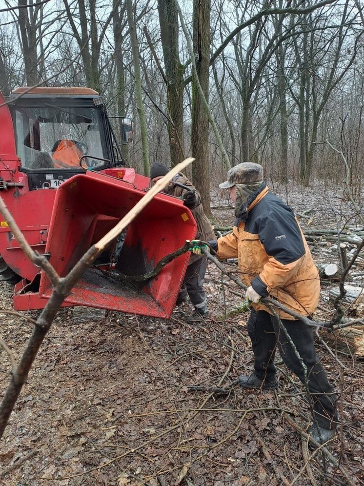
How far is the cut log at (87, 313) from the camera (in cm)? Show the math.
Endpoints: (72, 315), (105, 315)
Real size ~ 40.0 cm
Size in the image = 105 - 72 = 33 px
Focal length ~ 340 px
Distance from the camera = focal length * real size / size in the image = 340 * 40.0 / 33 = 412.1 cm
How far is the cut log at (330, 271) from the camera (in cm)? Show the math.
Endpoints: (318, 271), (340, 271)
Real size ~ 30.2 cm
Size in the image = 340 - 318 = 22 px
Distance from the camera = focal length * real size / size in the image = 340 * 30.2 / 22 = 466.7 cm
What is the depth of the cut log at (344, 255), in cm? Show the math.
Endpoints: (342, 243), (345, 269)
Real size ~ 29.7 cm
Size in the image = sqrt((345 - 342)**2 + (269 - 243)**2) = 26 px
Distance from the camera = focal length * real size / size in the image = 340 * 29.7 / 26 = 388.4 cm
